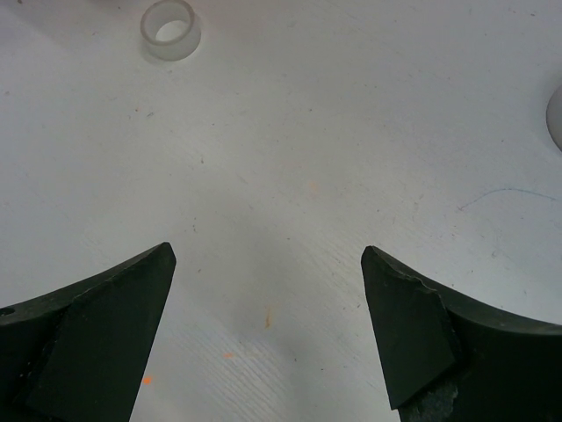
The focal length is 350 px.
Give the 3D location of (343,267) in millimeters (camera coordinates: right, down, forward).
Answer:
(46, 38, 255)

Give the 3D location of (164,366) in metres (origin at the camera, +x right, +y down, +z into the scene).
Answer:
(-0.084, 0.108, 0.247)

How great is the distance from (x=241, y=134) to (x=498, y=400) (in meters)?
0.26

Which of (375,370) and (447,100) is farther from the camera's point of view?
(447,100)

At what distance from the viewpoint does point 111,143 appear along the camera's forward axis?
0.29 metres

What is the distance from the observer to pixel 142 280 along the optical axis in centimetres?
11.7

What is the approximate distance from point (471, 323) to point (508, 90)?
28.6 cm

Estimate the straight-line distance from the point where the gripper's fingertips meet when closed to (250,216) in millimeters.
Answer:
123

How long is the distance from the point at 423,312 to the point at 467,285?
0.612 ft

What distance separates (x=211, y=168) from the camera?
0.28m

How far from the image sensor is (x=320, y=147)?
11.02 inches

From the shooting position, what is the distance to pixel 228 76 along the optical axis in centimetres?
30.3

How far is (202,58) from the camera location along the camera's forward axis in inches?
12.21

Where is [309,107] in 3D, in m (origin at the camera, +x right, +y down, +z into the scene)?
(0.024, -0.091, 0.289)

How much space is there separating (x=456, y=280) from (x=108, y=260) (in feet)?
0.87

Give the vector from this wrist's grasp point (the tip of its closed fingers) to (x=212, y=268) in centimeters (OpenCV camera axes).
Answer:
(-4.6, 2.3, 11.3)

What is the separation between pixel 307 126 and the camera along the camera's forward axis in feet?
0.94

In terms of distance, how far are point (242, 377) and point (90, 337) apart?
0.18 metres

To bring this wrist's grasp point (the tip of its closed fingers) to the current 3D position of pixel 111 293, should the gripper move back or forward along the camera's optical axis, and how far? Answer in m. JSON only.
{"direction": "back", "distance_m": 0.053}

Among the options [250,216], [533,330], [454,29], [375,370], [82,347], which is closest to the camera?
[533,330]

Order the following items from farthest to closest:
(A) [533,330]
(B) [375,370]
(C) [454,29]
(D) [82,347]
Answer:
1. (C) [454,29]
2. (B) [375,370]
3. (D) [82,347]
4. (A) [533,330]

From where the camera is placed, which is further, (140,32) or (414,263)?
(140,32)

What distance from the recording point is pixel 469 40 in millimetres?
293

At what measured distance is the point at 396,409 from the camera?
11.0 cm

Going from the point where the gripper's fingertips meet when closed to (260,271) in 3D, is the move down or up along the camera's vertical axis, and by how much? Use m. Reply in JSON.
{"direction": "down", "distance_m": 0.025}

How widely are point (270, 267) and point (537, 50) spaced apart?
0.942 ft

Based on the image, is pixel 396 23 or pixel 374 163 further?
pixel 396 23
